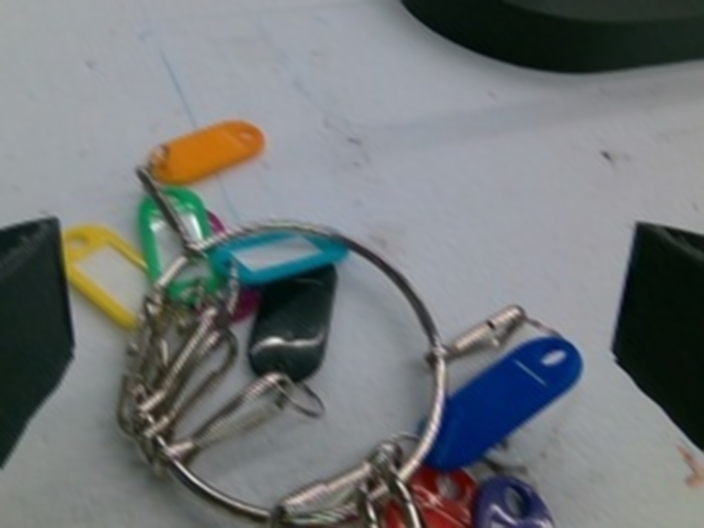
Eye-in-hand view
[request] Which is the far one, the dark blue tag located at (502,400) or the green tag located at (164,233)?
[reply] Of the dark blue tag located at (502,400) and the green tag located at (164,233), the one sitting further away is the green tag.
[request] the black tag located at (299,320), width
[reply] For the black tag located at (299,320), the width is 0.021 metres.
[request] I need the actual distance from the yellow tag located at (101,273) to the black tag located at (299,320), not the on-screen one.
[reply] The estimated distance from the black tag located at (299,320) to the yellow tag located at (101,273) is 0.061 metres.
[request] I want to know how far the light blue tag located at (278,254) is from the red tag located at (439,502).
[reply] The real-world distance between the light blue tag located at (278,254) and the red tag located at (439,502) is approximately 0.081 metres.
